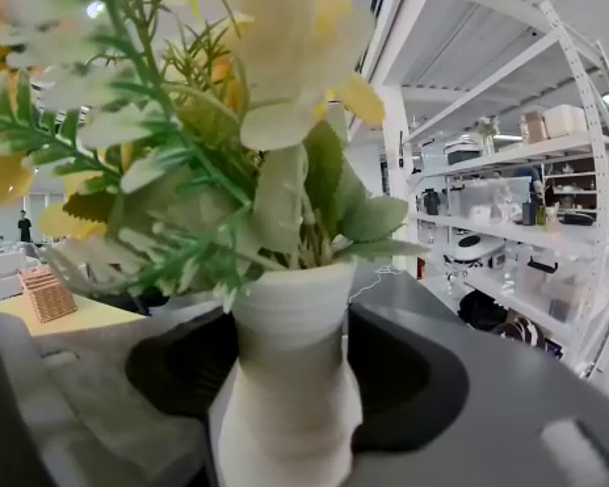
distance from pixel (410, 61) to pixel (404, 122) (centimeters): 73
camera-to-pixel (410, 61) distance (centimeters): 141
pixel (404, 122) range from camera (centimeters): 200
